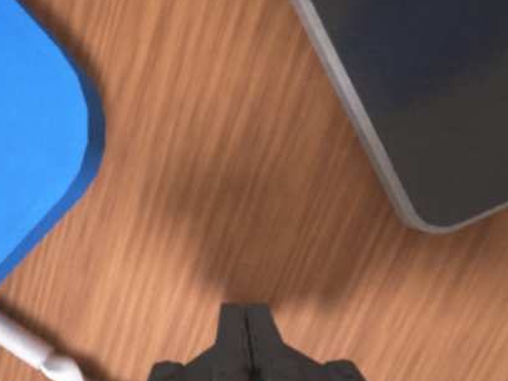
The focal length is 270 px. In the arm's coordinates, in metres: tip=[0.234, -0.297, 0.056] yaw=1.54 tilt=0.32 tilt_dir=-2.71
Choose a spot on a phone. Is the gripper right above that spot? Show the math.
Phone: at (434, 25)
Where the gripper would land: (243, 311)
Offset right in the picture ≈ 0.050 m
Offset up in the picture ≈ 0.087 m
Picture right, in the arm's axes = (cos(yaw), sin(yaw)) = (cos(1.54), sin(1.54)) = (0.031, 1.000)
Picture up, in the arm's axes = (-sin(yaw), cos(yaw)) = (-1.000, 0.031)
Move = offset right · picture right + offset up · picture up = 0.050 · (0.031, 1.000) + 0.087 · (-1.000, 0.031) = (-0.085, 0.053) m
Goal = tip + move = (0.234, -0.297) + (-0.085, 0.053) = (0.149, -0.244) m
Length of the move = √((-0.085)² + 0.053²) = 0.100 m
Lined up (within 0.02 m)? 0.100 ≥ 0.02, so no
